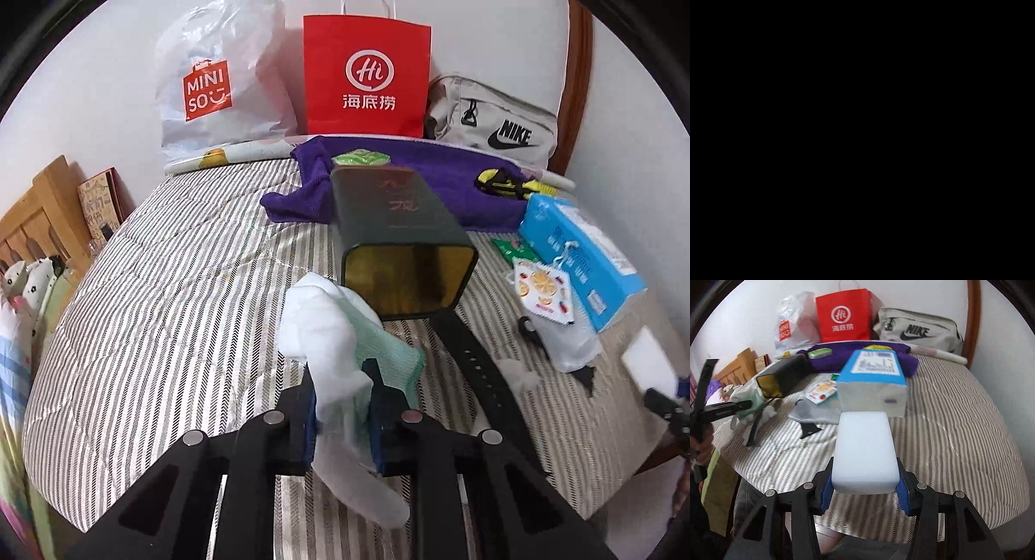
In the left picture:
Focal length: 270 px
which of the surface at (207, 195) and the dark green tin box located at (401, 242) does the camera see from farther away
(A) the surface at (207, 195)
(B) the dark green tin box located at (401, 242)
A

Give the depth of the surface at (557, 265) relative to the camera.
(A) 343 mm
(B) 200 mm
B

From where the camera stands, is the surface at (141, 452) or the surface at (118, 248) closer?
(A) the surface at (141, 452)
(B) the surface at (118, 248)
A

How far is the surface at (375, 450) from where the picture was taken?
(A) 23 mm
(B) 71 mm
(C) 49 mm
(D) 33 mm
B

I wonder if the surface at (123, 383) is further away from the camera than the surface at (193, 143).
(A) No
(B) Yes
A

